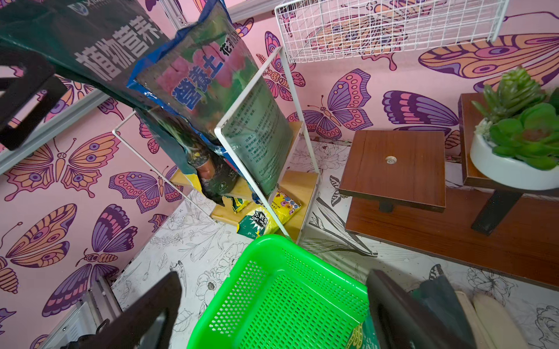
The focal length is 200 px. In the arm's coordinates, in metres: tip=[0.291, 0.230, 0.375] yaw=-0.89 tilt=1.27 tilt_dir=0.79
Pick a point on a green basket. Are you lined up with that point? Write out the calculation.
Green basket: pixel (286, 301)
Spot straight below the gripper: below the picture
Error right in the picture: about -0.104 m
Error up in the picture: about 0.083 m
Picture right, in the arm's axes = (cos(yaw), sin(yaw)) = (cos(-0.89), sin(-0.89)) = (0.629, -0.777)
Picture up, in the arm's axes = (-sin(yaw), cos(yaw)) = (0.777, 0.629)
Move = error right * picture right + error up * picture up = -0.104 * (0.629, -0.777) + 0.083 * (0.777, 0.629) = (-0.001, 0.133) m
Target = tip + move = (0.291, 0.230) + (-0.001, 0.133) = (0.290, 0.363) m
Distance to move = sqrt((-0.001)^2 + 0.133^2) = 0.133 m
Lined up (within 0.02 m)? 0.133 >= 0.02, so no
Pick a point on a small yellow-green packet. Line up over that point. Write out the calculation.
Small yellow-green packet: pixel (257, 224)
Spot straight below the gripper: below the picture
Error right in the picture: about -0.155 m
Error up in the picture: about 0.228 m
Picture right, in the arm's axes = (cos(yaw), sin(yaw)) = (cos(-0.89), sin(-0.89)) = (0.629, -0.777)
Picture up, in the arm's axes = (-sin(yaw), cos(yaw)) = (0.777, 0.629)
Move = error right * picture right + error up * picture up = -0.155 * (0.629, -0.777) + 0.228 * (0.777, 0.629) = (0.080, 0.264) m
Target = tip + move = (0.291, 0.230) + (0.080, 0.264) = (0.371, 0.494) m
Distance to move = sqrt(0.080^2 + 0.264^2) = 0.276 m
Lined up before moving (within 0.02 m)? 0.276 >= 0.02, so no
